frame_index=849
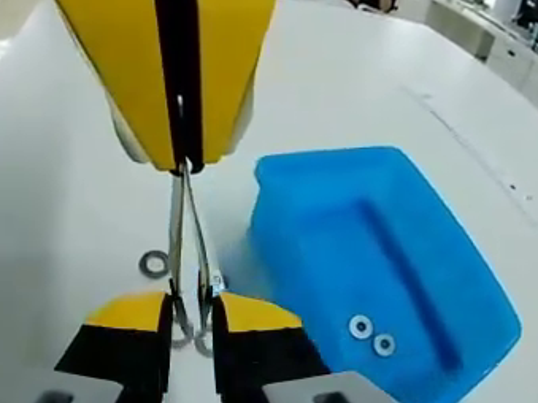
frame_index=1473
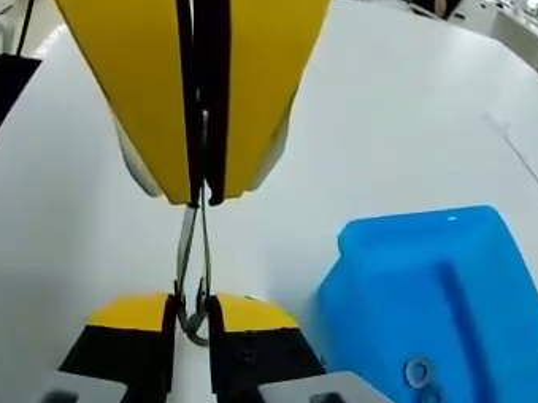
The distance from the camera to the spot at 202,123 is 6 centimeters.
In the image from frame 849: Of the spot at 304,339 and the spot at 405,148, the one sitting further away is the spot at 405,148.
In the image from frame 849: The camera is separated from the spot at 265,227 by 20 centimeters.
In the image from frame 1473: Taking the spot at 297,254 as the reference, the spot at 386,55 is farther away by 25 centimeters.
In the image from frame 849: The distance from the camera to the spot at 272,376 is 7 centimeters.
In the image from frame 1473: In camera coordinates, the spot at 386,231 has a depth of 16 centimeters.
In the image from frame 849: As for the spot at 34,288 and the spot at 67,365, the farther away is the spot at 34,288.
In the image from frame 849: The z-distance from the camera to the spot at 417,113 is 42 centimeters.
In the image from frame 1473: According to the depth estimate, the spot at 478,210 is 18 centimeters from the camera.
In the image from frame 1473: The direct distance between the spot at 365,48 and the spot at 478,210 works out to 36 centimeters.
